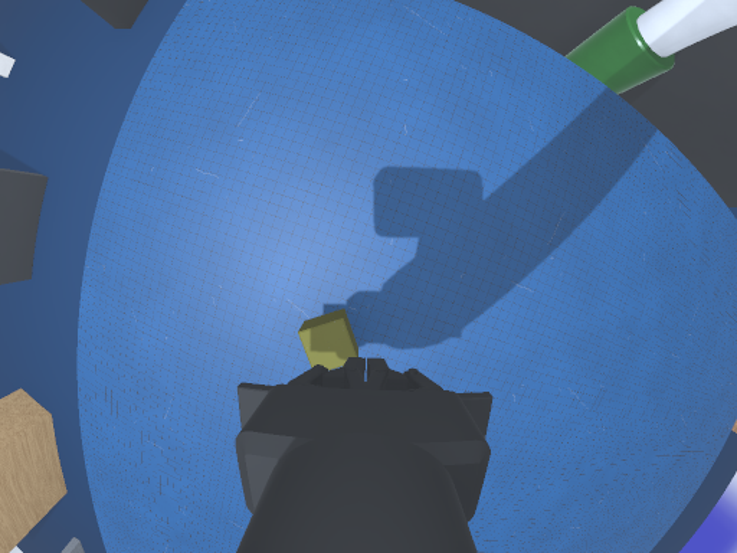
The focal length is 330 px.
What's the depth to the block near x=328, y=340 in cm?
21.4 centimetres.

I want to know how far pixel x=49, y=281 is from the camera. In cm, please.
90.1 centimetres.

Please report the distance between the lens and pixel x=651, y=373. In cm, please.
27.0 centimetres.

What's the distance from my viewpoint to pixel x=279, y=354 in cm?
24.7 centimetres.

How much distance separates the camera from pixel x=172, y=448 in cm?
25.5 centimetres.

